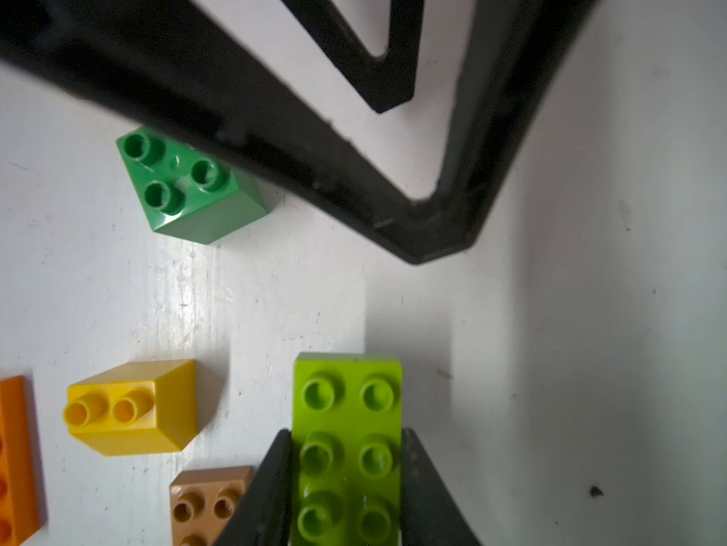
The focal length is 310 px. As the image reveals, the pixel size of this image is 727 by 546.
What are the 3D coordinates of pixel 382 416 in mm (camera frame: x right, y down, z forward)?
(5, 36, 84)

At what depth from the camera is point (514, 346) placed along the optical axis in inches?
5.57

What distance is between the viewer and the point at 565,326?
143mm

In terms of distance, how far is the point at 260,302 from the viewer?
0.133 m

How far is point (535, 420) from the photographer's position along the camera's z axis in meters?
0.142

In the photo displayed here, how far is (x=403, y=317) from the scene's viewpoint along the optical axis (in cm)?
13.8

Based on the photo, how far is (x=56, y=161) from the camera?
0.126m

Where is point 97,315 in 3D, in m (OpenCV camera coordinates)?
(-0.118, 0.017, 0.127)

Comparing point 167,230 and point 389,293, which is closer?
point 167,230

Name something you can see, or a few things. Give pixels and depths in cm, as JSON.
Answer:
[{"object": "lime green brick", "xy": [346, 401], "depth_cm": 8.4}]

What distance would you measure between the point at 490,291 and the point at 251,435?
121 mm

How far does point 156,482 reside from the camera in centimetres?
12.9

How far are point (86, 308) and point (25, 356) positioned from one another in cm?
3.3

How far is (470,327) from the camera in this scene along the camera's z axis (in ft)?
0.459

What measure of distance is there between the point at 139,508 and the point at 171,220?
122 mm

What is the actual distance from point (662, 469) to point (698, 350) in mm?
52

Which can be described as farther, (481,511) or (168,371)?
(481,511)
